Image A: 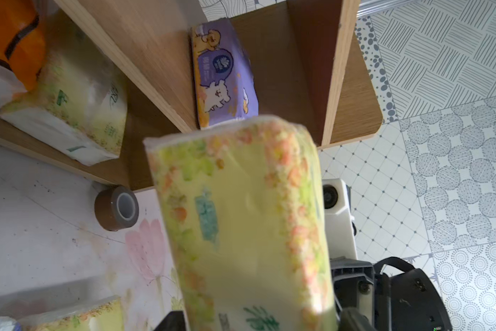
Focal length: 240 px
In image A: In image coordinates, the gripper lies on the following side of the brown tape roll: right.
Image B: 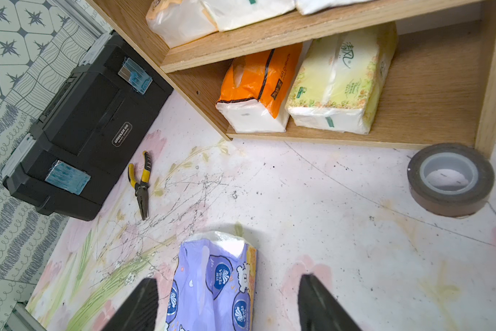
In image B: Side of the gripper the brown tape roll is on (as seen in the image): right
